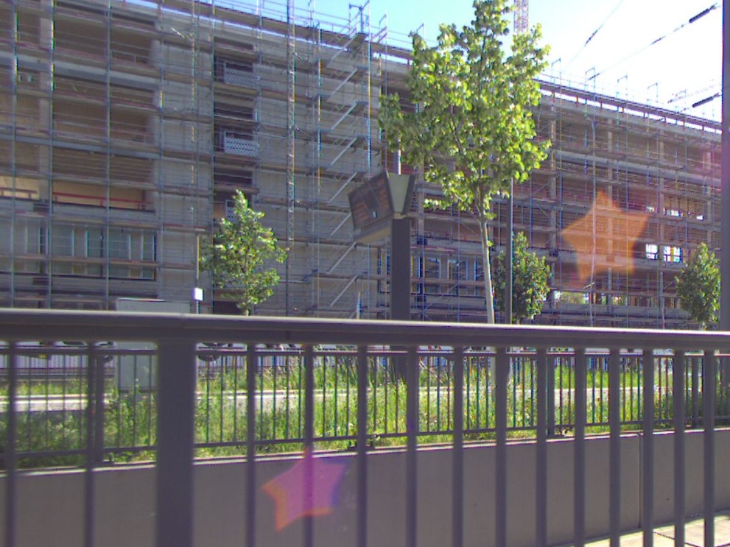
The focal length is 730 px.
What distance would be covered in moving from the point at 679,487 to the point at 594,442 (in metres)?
1.60

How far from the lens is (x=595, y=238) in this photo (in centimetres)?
6445

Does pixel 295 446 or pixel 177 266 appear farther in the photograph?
pixel 177 266

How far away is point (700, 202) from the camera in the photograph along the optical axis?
59.1 meters

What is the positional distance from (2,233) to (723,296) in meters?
38.1

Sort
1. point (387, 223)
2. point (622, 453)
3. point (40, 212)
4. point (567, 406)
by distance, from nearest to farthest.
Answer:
point (567, 406), point (622, 453), point (387, 223), point (40, 212)

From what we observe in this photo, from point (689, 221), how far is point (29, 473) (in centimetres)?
6015

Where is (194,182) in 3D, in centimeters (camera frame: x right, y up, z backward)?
(-949, 492, -4463)

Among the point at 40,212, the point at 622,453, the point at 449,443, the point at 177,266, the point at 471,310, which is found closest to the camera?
the point at 449,443

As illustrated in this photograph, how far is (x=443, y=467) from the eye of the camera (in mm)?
7812

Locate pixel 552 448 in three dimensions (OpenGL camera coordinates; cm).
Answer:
(220, -199, -823)

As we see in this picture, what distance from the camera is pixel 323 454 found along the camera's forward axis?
7.34 metres

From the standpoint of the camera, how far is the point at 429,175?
10.3 meters

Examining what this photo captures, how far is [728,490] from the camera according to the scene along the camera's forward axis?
9.35 meters

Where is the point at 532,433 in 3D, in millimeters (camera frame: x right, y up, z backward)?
(2024, -1859, -8471)

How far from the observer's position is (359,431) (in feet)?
25.4

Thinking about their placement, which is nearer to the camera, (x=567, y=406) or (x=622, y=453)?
(x=567, y=406)

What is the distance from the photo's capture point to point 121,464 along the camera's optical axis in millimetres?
6756

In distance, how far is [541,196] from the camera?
5156cm

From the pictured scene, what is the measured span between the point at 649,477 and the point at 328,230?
35914mm

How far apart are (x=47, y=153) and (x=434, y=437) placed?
124 feet

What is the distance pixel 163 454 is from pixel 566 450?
4.47 m

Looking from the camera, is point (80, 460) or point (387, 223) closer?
point (80, 460)
